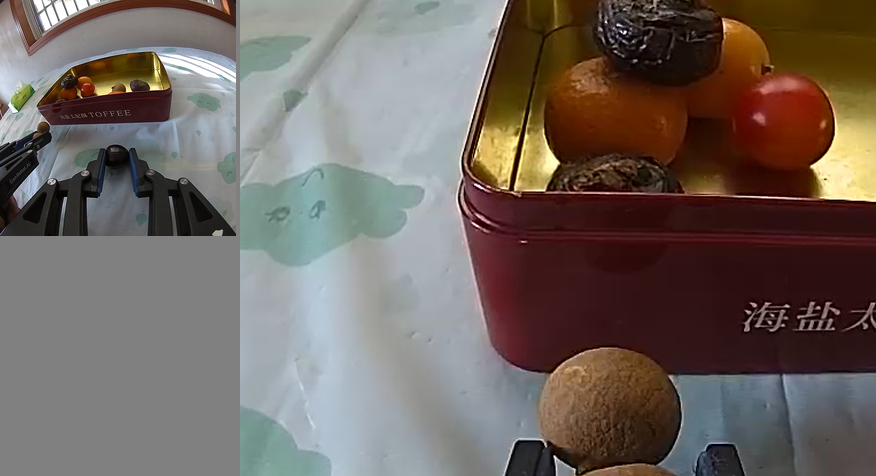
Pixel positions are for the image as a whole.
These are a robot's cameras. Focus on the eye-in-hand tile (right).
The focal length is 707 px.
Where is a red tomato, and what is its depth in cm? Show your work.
Position in the image: (782, 119)
Edge pixels: (730, 122), (834, 122)
Span in pixels = 834 − 730 = 104 px
True span ≈ 3.1 cm
Depth = focal length × true span / span in pixels = 707 × 3.1 / 104 = 21.1 cm
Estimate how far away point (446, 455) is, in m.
0.147
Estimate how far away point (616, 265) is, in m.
0.139
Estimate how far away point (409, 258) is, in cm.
19.0
